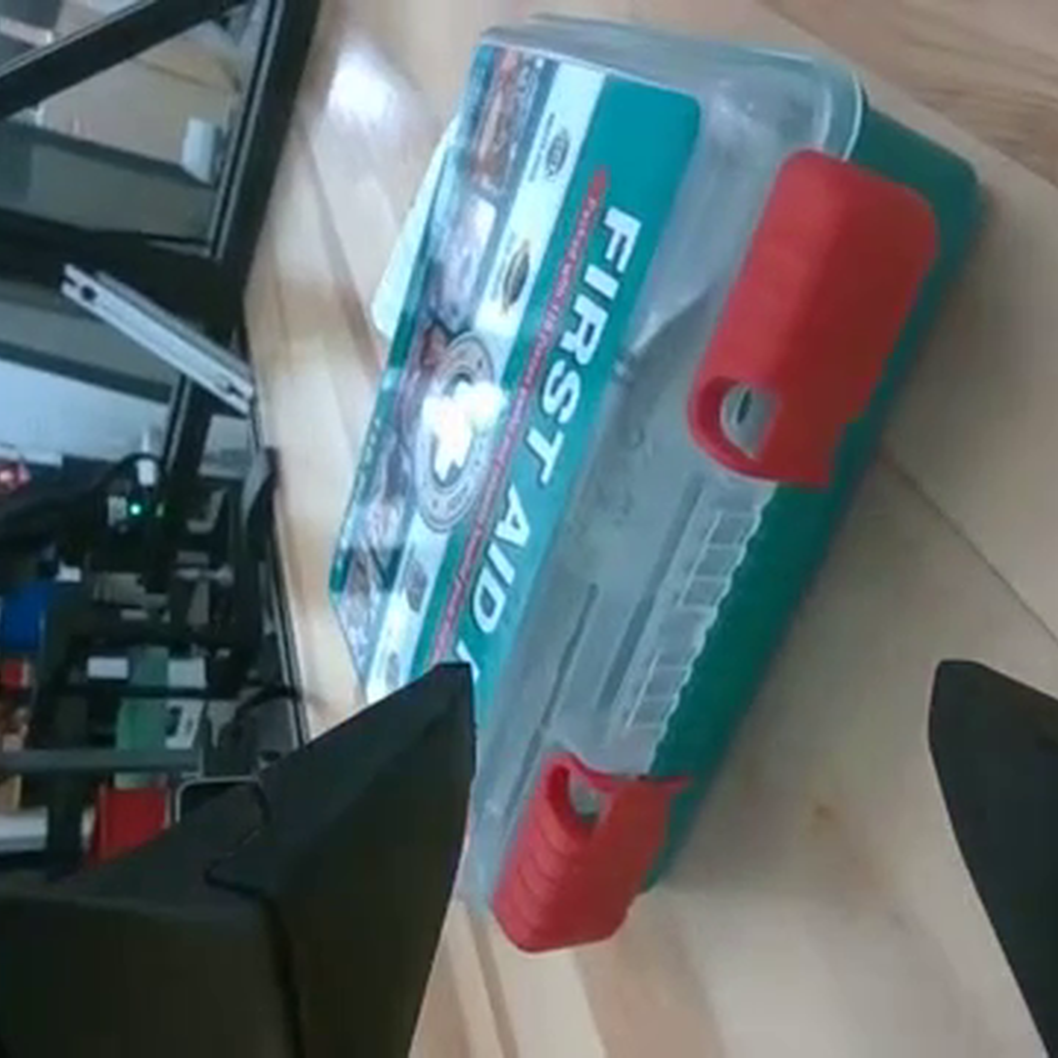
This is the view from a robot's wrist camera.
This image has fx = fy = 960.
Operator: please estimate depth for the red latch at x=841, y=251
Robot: 11.4 centimeters or so.
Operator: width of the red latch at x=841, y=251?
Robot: Looks like 2.2 centimeters.
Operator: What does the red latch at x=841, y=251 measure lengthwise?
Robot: 3.9 centimeters end to end.
